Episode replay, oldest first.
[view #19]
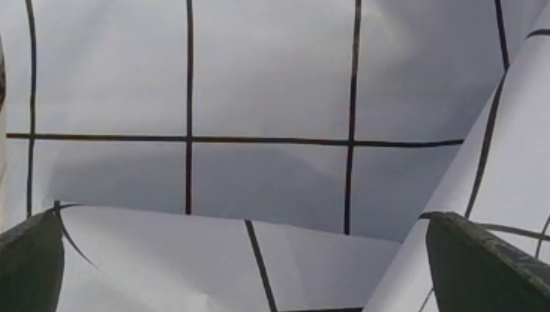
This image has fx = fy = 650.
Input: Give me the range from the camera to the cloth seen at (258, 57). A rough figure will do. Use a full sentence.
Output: The estimated depth of the cloth seen at (258, 57) from the camera is 32cm.
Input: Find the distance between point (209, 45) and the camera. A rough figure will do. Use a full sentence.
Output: The distance between the lens and point (209, 45) is 32cm.
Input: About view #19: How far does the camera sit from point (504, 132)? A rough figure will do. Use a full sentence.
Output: The photo places point (504, 132) at a depth of 26cm.
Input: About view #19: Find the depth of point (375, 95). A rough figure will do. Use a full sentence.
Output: Point (375, 95) has a depth from the camera of 33cm.
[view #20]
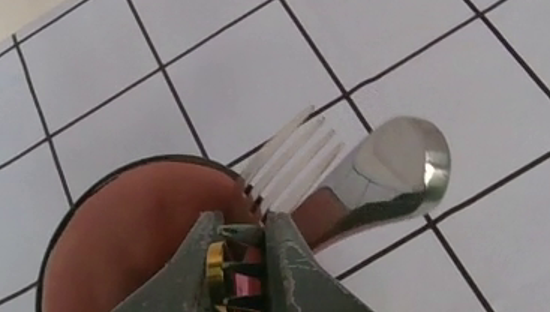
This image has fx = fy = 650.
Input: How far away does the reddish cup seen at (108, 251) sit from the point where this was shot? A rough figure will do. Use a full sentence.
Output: Measured from the camera, the reddish cup seen at (108, 251) is 22cm away.
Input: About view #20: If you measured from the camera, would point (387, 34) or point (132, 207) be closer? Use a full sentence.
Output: Between point (387, 34) and point (132, 207), the one closer to the camera is point (132, 207).
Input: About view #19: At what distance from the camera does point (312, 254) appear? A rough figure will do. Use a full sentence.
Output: Point (312, 254) appears at a camera distance of 28cm.
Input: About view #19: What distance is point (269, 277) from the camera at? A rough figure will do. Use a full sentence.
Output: The depth of point (269, 277) is 27cm.
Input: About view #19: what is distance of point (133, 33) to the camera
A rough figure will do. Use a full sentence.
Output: Point (133, 33) appears at a camera distance of 32cm.
